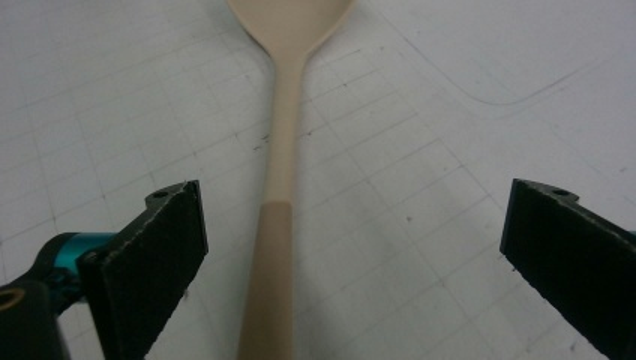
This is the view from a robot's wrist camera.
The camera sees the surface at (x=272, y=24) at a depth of 20.8 centimetres.
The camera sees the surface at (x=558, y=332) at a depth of 13.5 centimetres.
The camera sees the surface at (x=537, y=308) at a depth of 13.9 centimetres.
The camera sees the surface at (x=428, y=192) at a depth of 16.3 centimetres.
